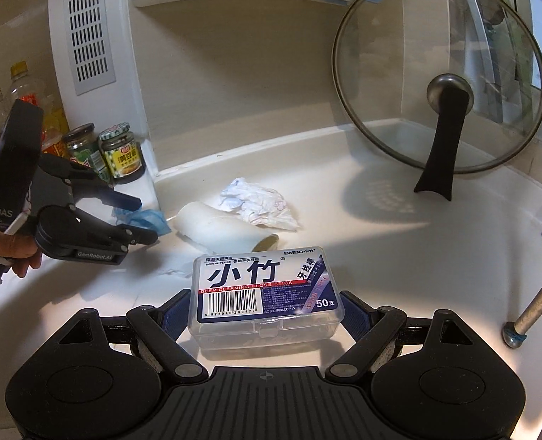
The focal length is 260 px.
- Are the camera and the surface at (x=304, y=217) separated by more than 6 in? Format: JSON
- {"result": true}
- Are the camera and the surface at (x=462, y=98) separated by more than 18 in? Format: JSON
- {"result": false}
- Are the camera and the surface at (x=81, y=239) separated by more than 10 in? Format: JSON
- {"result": false}
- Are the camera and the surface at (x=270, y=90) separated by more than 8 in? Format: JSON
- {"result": true}
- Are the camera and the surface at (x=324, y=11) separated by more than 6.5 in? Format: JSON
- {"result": true}
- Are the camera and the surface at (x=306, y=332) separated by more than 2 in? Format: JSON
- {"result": true}
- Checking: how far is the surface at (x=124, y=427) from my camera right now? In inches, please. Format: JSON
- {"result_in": 1.3}
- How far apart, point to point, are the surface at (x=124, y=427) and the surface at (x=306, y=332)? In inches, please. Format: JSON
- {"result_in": 3.9}
